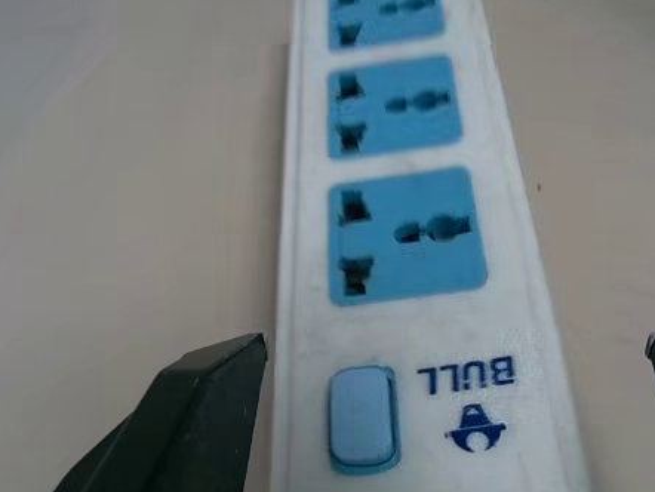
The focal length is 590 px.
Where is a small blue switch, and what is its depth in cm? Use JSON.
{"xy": [365, 418], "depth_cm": 11.3}
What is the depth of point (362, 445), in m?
0.11
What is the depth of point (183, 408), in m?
0.07
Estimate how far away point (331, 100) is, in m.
0.16
